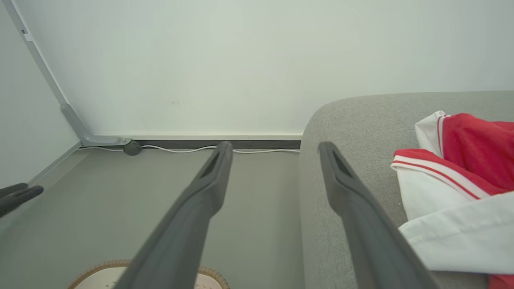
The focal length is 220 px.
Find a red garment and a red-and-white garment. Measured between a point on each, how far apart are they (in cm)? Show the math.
Red garment: at (503, 150), depth ≈ 15.4 cm
Red-and-white garment: at (475, 177), depth ≈ 16.5 cm
Offset across the image ≈ 2.5 cm
Depth offset = 16.5 − 15.4 = 1.1 cm
Distance = √(offset across the image² + depth offset²) = √(2.5² + 1.1²) = 2.7 cm
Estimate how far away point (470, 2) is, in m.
0.515
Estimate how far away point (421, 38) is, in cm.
57.6
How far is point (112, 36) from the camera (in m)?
0.651
